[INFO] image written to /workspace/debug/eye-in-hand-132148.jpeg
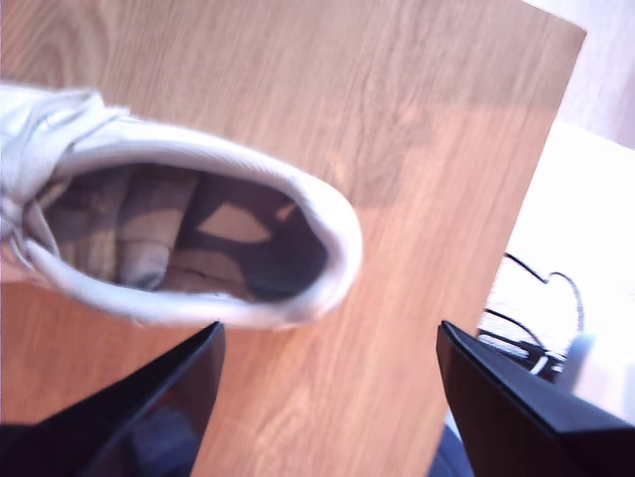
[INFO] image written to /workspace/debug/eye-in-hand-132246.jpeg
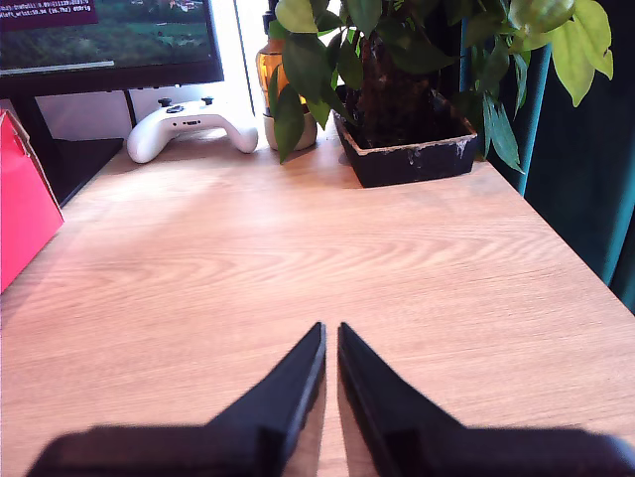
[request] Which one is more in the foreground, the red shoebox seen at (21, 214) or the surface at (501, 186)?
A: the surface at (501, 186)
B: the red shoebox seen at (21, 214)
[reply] B
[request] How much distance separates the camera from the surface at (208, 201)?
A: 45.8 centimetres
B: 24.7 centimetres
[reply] A
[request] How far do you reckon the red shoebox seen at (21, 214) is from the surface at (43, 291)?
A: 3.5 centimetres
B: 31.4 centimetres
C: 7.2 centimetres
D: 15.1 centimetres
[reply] C
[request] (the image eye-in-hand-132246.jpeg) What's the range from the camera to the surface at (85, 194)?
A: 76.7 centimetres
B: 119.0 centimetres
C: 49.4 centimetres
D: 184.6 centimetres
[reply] C
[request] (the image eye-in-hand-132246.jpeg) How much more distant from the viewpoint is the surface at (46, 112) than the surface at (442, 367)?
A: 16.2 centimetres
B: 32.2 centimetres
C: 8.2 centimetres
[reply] B
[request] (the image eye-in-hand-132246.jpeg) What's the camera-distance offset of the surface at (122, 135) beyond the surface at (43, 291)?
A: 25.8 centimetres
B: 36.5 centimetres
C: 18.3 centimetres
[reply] A
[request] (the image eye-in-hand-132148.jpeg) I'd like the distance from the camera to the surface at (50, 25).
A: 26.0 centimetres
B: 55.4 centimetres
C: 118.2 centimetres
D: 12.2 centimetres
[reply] A
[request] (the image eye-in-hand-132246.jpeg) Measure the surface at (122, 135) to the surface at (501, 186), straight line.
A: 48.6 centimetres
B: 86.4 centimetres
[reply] A
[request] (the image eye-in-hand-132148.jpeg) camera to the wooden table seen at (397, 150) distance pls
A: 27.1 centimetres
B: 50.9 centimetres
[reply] A
